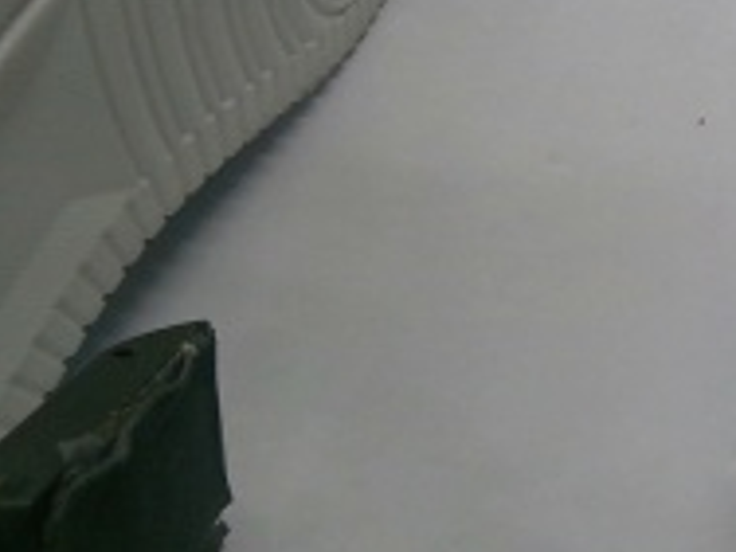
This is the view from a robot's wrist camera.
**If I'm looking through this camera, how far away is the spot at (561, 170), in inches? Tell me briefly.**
5.9 in from the camera.

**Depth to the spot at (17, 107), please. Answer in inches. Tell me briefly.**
3.9 in, roughly.

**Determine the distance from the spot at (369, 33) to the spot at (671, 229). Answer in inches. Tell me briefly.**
About 2.9 in, straight-line.

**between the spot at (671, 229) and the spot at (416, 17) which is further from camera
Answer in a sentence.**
The spot at (416, 17) is deeper.

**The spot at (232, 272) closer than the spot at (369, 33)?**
Yes.

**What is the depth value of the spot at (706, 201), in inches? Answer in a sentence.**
The spot at (706, 201) sits about 5.6 in away.

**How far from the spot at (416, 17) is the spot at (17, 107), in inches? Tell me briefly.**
roughly 3.9 in

